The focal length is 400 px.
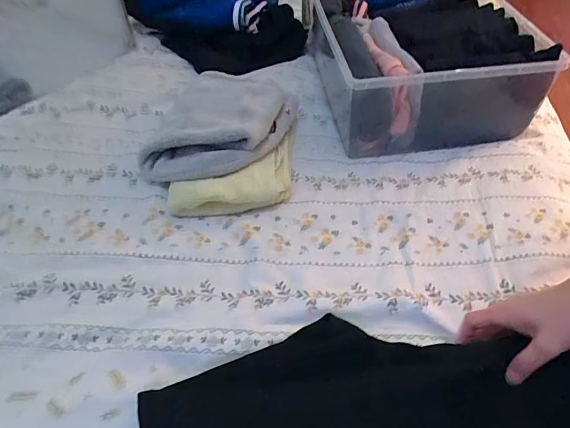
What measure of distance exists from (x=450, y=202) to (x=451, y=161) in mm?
91

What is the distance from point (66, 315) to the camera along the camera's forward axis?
0.457 meters

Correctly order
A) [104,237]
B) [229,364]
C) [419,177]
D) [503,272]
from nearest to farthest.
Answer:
[229,364] < [503,272] < [104,237] < [419,177]

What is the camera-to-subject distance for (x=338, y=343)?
0.402 m

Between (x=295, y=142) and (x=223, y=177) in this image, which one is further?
(x=295, y=142)

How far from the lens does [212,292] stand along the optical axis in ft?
1.548

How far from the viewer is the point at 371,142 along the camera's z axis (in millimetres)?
616

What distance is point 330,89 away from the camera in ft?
2.443

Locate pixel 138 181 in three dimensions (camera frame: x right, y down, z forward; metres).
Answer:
(-0.210, -0.045, 0.595)

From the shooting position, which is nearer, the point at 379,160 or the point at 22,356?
the point at 22,356

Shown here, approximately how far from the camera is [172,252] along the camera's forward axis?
19.82 inches

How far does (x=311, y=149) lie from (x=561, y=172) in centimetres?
38.4

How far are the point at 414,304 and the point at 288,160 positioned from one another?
274mm

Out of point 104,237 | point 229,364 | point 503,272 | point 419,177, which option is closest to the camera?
point 229,364

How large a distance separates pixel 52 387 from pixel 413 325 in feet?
1.243

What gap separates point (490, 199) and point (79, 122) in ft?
2.113

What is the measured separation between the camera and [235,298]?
0.464m

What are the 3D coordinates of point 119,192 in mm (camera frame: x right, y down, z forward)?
(-232, -30, 581)

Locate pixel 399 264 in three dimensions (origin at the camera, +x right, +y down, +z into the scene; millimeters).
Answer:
(143, 63, 486)

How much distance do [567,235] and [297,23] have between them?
669 millimetres

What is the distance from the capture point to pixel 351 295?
1.492 feet

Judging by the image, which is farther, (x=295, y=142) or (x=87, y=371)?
(x=295, y=142)

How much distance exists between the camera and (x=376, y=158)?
0.623 metres
